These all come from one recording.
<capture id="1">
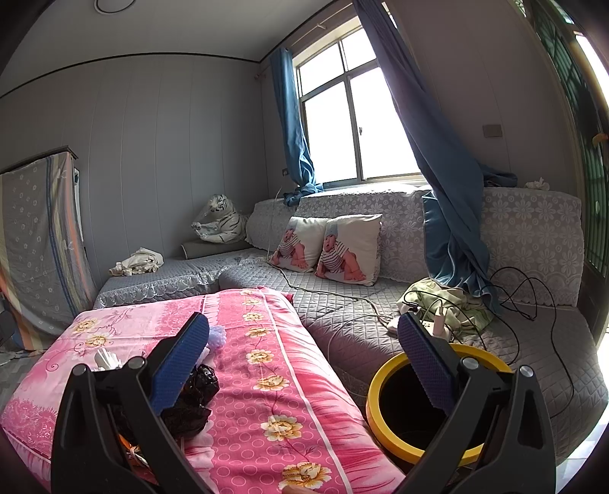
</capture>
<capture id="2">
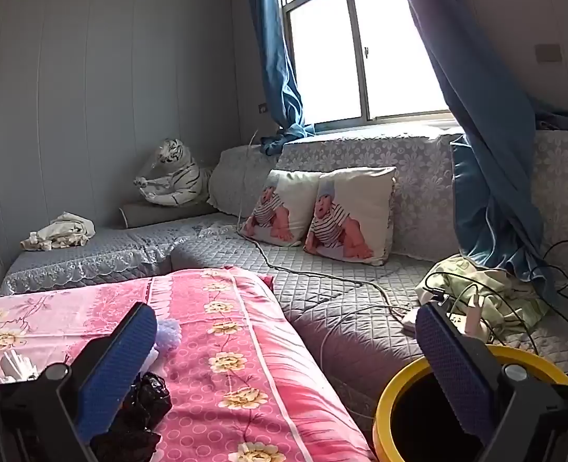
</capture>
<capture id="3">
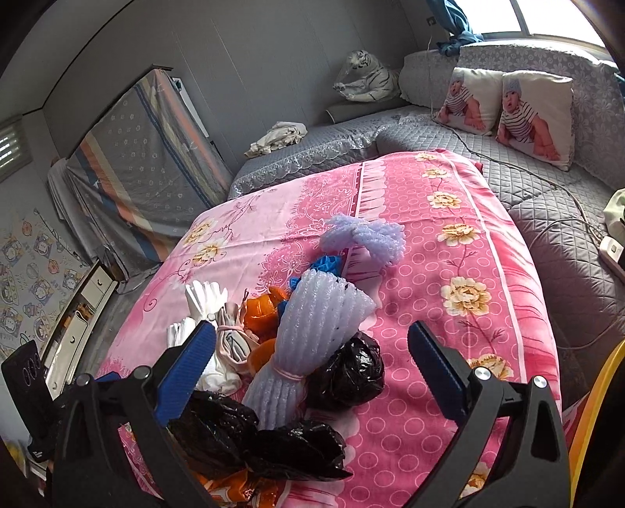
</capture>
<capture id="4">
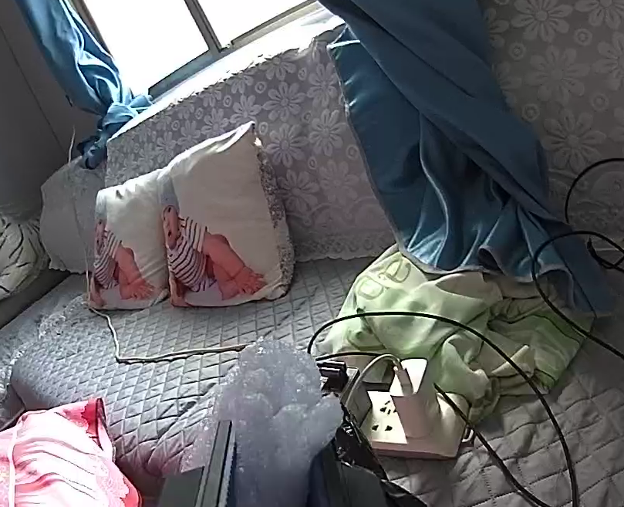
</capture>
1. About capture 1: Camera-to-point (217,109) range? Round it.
8 ft
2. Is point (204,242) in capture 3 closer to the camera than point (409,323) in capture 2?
Yes
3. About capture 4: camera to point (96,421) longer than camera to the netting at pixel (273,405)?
Yes
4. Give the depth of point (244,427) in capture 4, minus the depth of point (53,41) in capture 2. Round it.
-5 ft
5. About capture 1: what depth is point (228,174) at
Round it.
8 ft
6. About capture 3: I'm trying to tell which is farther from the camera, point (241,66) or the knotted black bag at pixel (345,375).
Point (241,66)
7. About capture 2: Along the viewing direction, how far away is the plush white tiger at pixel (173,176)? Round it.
7 ft
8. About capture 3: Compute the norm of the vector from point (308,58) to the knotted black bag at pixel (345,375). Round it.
8 ft
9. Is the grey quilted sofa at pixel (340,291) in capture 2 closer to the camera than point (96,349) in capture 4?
Yes
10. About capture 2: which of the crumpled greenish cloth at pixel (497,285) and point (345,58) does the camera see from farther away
Point (345,58)
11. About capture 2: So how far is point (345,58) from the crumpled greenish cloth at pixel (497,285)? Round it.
6 ft
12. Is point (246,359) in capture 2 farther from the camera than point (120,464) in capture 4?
No
